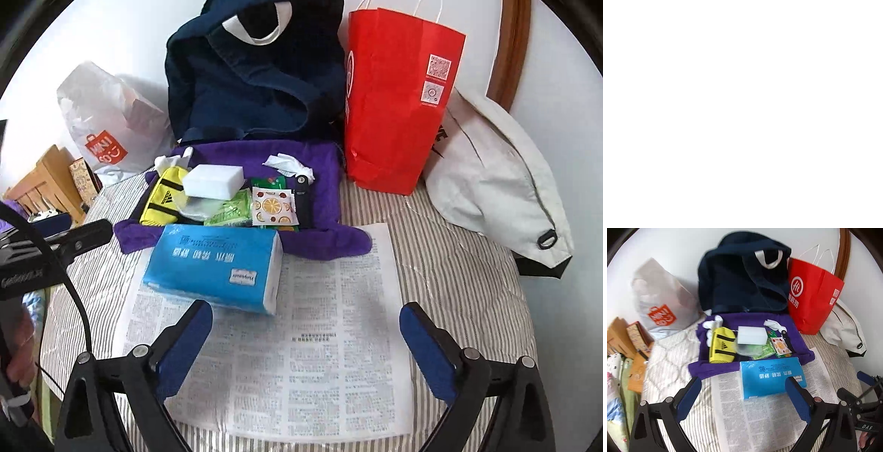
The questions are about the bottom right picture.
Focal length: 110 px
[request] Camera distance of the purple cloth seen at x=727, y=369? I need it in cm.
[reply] ~27.8 centimetres.
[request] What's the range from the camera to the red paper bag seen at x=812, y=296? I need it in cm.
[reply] ~26.5 centimetres.
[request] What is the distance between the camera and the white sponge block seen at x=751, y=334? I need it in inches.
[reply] ~11.2 inches.
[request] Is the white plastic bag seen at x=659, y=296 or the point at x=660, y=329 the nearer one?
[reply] The white plastic bag seen at x=659, y=296.
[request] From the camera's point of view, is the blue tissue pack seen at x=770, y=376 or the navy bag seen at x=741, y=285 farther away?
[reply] The navy bag.
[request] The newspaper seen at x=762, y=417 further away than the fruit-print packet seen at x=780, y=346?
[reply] No.
